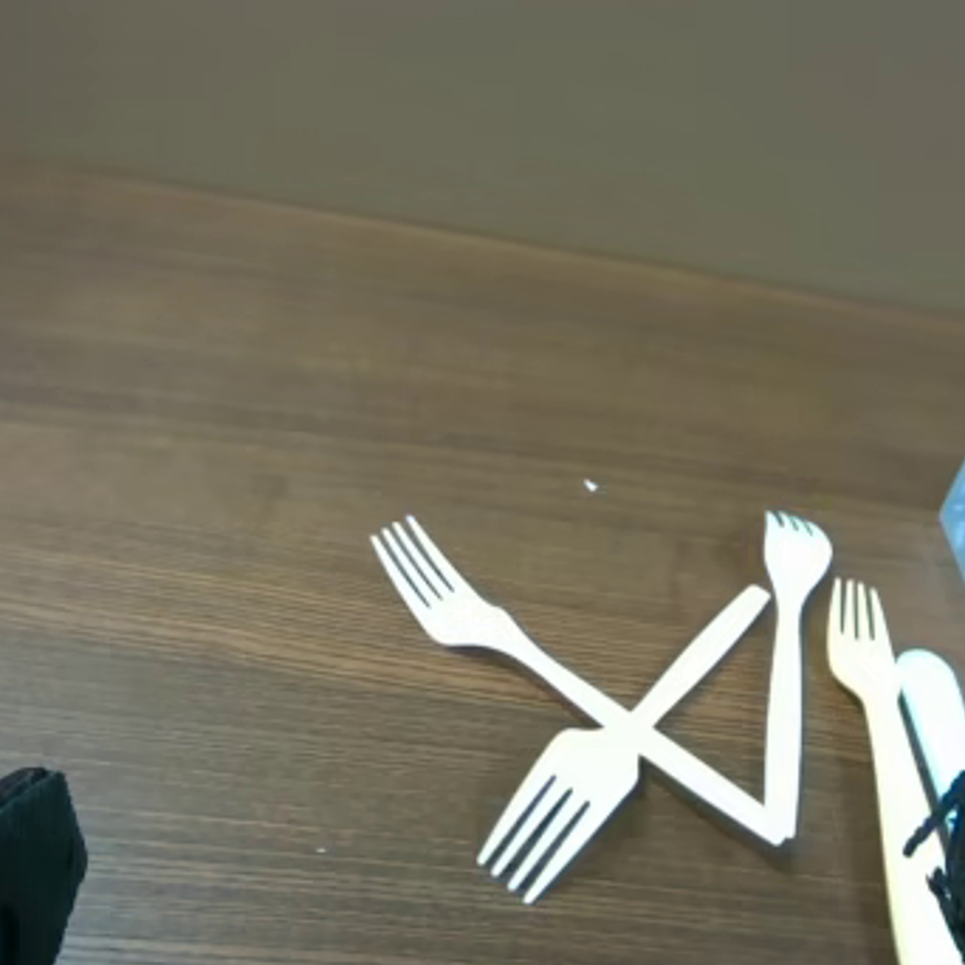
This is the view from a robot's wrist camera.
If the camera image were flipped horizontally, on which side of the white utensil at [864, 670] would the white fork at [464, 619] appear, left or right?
right
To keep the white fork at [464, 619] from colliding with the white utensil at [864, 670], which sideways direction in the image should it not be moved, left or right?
right
